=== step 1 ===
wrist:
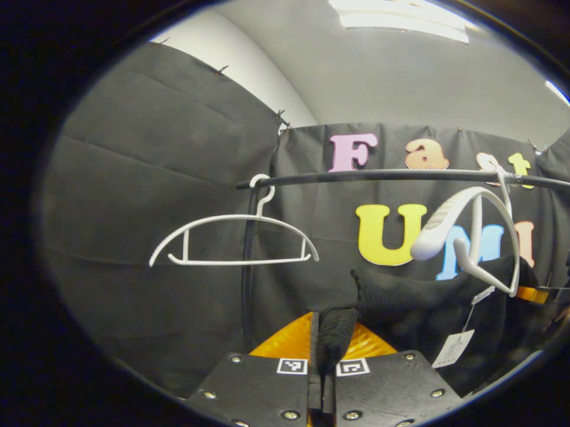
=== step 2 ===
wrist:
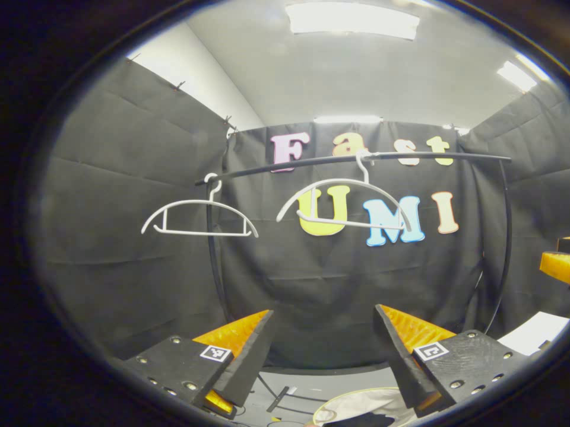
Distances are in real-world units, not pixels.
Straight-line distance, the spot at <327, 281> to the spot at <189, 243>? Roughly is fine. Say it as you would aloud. Seventy-eight centimetres
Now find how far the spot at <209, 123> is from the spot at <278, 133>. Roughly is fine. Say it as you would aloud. Fifty-five centimetres
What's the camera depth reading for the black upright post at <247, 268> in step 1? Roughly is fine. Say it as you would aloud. Forty centimetres
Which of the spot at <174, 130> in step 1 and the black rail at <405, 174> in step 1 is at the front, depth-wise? The black rail at <405, 174> in step 1
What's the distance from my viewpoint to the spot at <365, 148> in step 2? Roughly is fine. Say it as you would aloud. Ninety-eight centimetres
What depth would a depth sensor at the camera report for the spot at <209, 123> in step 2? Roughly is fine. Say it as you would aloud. One hundred eighteen centimetres
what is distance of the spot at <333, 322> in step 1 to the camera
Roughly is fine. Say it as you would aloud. Ten centimetres
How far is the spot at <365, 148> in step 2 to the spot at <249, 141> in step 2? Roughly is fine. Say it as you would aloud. Seventy-seven centimetres
